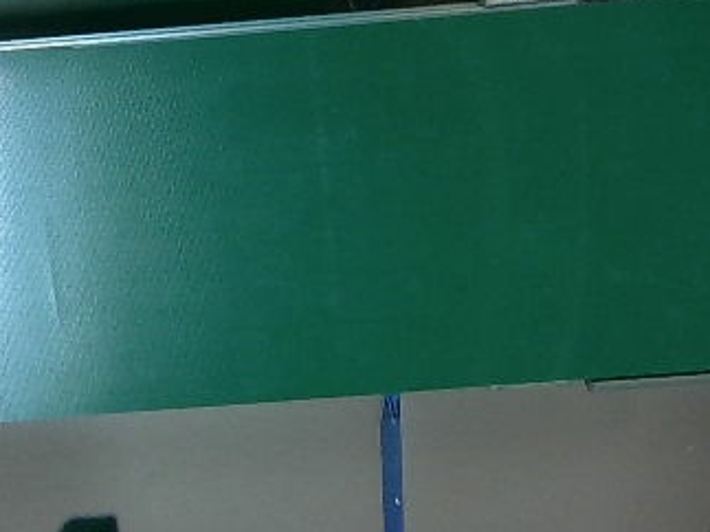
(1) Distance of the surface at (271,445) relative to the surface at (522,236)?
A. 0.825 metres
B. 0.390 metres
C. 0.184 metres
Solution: C.
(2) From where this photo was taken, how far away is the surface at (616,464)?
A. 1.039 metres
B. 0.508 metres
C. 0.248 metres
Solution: B.
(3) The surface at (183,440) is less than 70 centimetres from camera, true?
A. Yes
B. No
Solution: A.
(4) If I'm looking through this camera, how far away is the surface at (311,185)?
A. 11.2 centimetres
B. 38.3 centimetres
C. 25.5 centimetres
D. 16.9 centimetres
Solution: B.
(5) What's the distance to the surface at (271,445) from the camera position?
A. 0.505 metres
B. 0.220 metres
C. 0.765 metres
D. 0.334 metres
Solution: A.
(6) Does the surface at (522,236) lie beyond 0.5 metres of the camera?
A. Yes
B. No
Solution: B.
